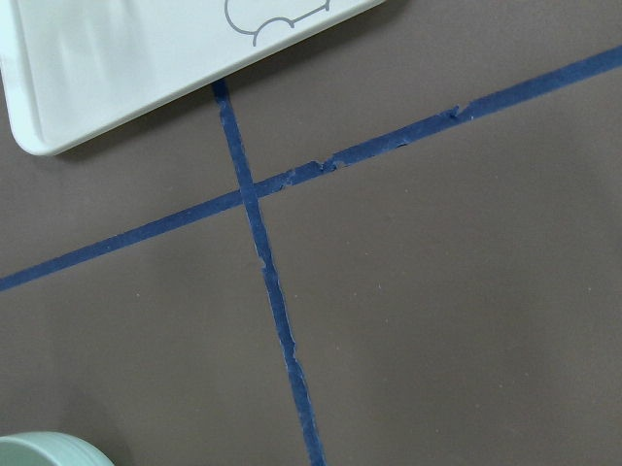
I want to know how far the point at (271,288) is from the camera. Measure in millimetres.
~279 millimetres

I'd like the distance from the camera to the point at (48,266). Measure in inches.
~13.4 inches

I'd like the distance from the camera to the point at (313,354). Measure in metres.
~0.268 metres

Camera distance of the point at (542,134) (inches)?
~9.2 inches

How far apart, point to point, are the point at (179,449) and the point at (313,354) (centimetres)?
~11.6 centimetres

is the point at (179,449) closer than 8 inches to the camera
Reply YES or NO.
NO

